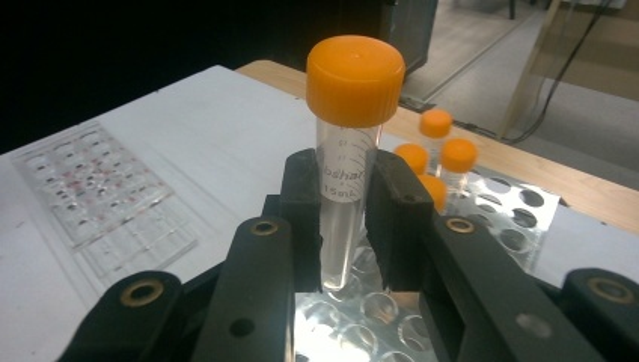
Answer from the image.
Query: Along the viewing direction, how far away is the orange-capped centrifuge tube seen at x=347, y=142?
(1) 7cm (2) 16cm
Result: 1
Query: Report the point-to-point distance between point x=549, y=159 and the orange-capped centrifuge tube seen at x=347, y=142.
(1) 174cm (2) 110cm (3) 276cm (4) 437cm
Result: 1
Query: closer to camera: point x=549, y=159 or point x=165, y=142?
(1) point x=549, y=159 (2) point x=165, y=142
Result: 2
Query: Determine whether point x=332, y=177 or point x=531, y=24 is closer to the camera.
(1) point x=332, y=177 (2) point x=531, y=24
Result: 1
